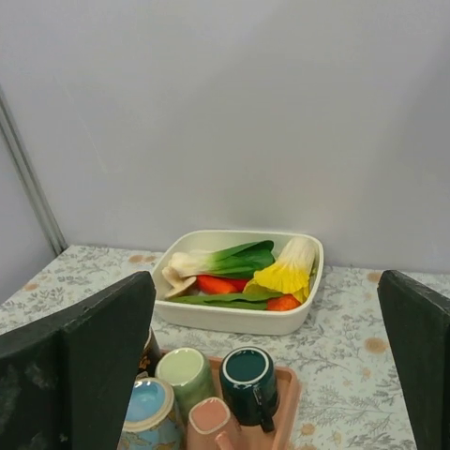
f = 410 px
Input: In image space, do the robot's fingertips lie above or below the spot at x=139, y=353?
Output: Above.
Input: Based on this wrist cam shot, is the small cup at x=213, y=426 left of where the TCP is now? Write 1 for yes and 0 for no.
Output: 1
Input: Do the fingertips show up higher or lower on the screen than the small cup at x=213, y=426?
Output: Higher.
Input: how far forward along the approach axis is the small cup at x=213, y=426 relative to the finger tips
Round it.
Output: Roughly 0.05 meters.
